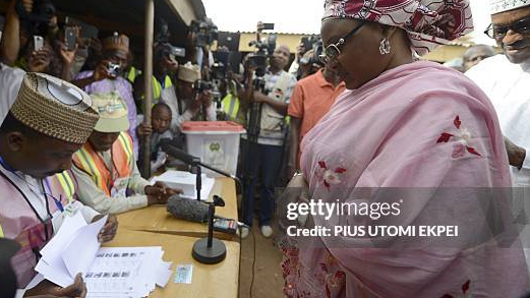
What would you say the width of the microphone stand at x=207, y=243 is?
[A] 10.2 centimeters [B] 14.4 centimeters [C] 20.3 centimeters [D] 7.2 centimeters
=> [A] 10.2 centimeters
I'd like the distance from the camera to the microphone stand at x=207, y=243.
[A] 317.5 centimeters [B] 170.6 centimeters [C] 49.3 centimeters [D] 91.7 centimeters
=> [D] 91.7 centimeters
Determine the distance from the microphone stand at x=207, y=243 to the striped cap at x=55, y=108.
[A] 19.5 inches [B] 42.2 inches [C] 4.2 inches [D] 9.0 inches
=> [A] 19.5 inches
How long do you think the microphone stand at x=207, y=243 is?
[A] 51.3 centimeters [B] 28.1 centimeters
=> [B] 28.1 centimeters
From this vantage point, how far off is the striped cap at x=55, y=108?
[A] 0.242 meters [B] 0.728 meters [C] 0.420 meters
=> [B] 0.728 meters
